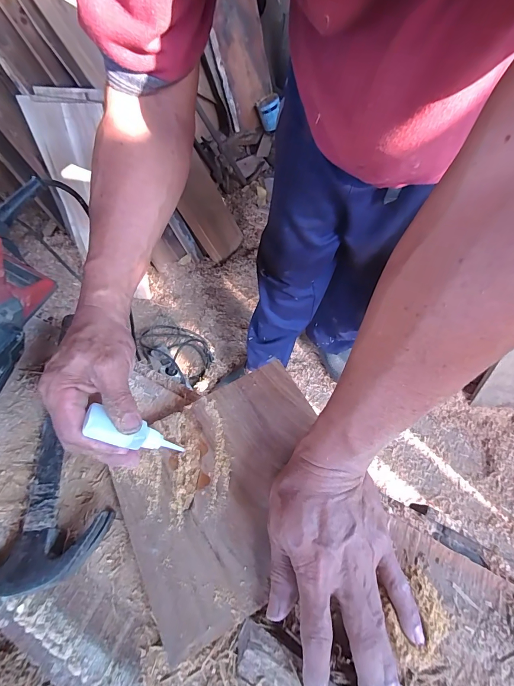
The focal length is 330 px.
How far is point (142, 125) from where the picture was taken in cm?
31.0

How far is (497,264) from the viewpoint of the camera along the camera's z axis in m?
0.139

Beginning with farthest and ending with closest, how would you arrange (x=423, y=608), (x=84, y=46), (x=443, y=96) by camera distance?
(x=84, y=46) → (x=423, y=608) → (x=443, y=96)

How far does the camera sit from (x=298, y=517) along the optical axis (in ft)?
0.805

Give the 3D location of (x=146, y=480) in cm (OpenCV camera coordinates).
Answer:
(-10.3, 12.8, 30.8)

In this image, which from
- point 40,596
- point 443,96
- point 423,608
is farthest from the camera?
point 40,596

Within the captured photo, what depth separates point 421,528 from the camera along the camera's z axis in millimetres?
305

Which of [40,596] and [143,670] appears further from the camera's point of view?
[40,596]

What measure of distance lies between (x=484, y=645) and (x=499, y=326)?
0.261m

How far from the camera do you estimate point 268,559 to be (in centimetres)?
27.1

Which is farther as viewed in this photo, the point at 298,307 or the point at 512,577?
the point at 298,307

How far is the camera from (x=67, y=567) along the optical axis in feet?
0.896

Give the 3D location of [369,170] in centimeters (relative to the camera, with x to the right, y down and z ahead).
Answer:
(12.2, -18.7, 35.8)

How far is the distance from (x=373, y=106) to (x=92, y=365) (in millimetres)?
302

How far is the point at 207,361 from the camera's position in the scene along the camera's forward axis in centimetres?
109.3

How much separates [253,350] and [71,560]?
712mm

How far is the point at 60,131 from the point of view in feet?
2.861

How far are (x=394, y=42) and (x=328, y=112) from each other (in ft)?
0.459

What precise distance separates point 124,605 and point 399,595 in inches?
8.68

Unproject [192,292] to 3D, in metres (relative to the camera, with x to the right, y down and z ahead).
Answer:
(-0.246, -0.191, 1.264)

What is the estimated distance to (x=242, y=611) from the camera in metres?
0.255

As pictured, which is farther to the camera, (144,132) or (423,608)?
(144,132)

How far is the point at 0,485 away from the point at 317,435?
12.75 inches
